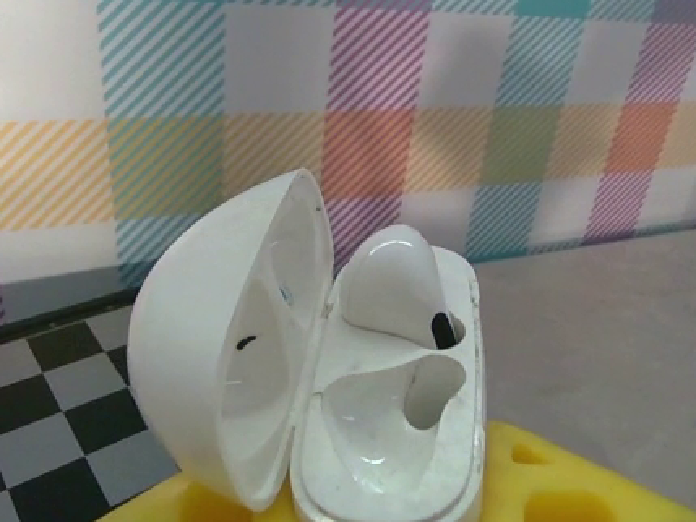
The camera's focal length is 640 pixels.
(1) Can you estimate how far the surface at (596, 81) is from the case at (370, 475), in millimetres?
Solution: Going straight from the case at (370, 475) to the surface at (596, 81) covers 669 millimetres.
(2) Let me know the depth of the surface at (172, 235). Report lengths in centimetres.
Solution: In camera coordinates, the surface at (172, 235) has a depth of 55.6 centimetres.
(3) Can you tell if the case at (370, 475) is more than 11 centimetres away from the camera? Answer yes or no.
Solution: no
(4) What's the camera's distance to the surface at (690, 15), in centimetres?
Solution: The surface at (690, 15) appears at a camera distance of 64.4 centimetres.
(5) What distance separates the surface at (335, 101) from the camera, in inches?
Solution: Measured from the camera, the surface at (335, 101) is 21.4 inches away.
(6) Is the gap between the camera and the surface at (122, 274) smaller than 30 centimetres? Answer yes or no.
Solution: no
